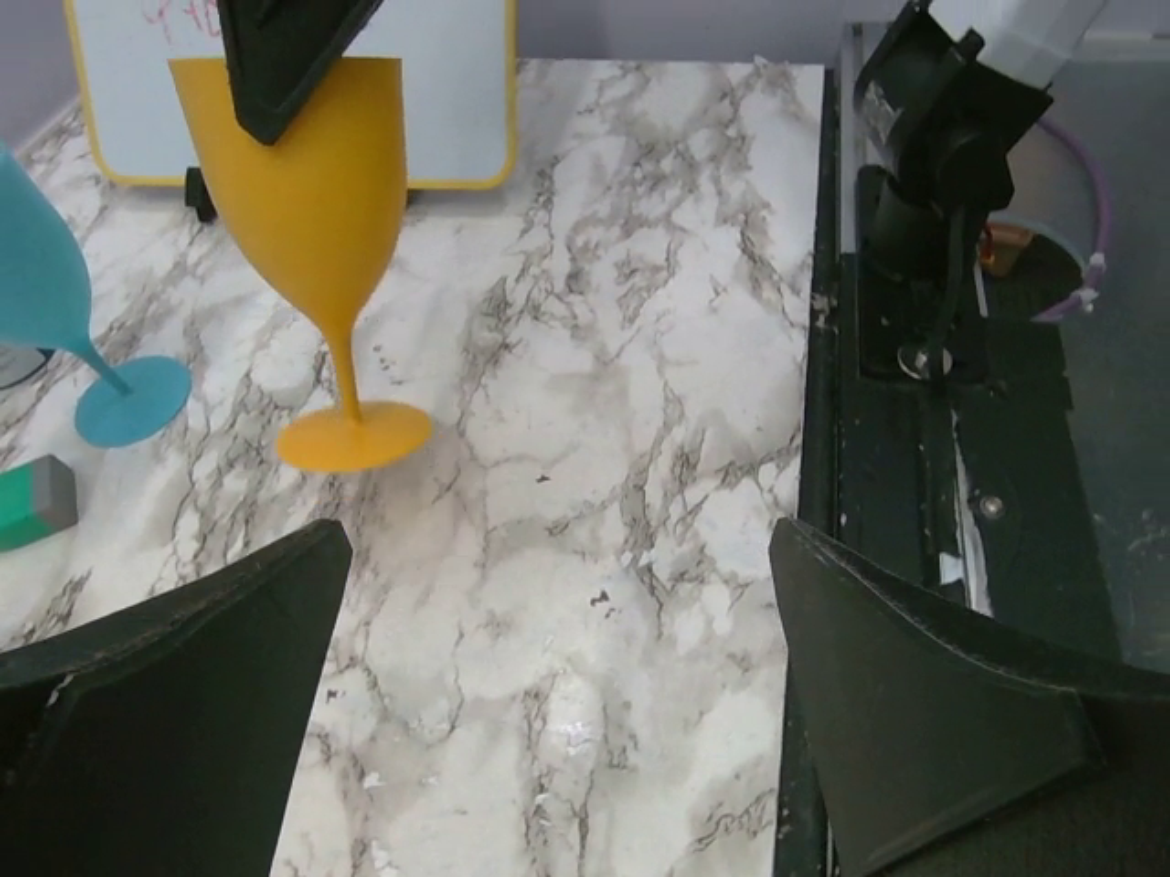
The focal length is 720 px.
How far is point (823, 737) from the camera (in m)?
0.118
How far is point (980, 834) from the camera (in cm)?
7.2
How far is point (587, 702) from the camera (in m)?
0.332
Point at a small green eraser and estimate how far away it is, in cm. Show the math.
Pixel: (39, 492)
Edges: (18, 466), (46, 536)
Span in the image = sqrt((46 - 18)**2 + (536 - 466)**2) = 75 px
Real span ~ 4.5 cm
Depth = focal length * real span / span in the image = 720 * 4.5 / 75 = 43.2 cm
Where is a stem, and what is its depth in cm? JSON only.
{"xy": [339, 342], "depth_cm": 32.4}
